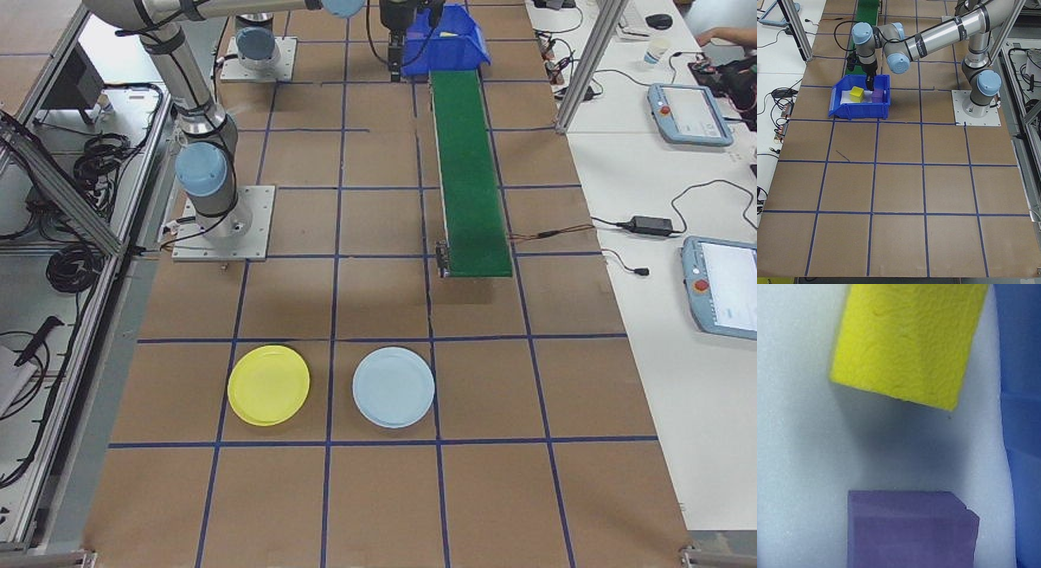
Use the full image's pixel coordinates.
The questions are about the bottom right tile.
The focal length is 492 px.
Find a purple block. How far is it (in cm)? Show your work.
Pixel: (911, 560)
Opposite edges: (847, 562), (973, 562)
Apparent size = 973 - 847 = 126 px
Actual size ≈ 6.0 cm
Distance = focal length · actual size / apparent size = 492 · 6.0 / 126 = 23.4 cm
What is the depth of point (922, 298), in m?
0.210
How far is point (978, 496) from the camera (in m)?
0.286
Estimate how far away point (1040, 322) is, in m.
0.225
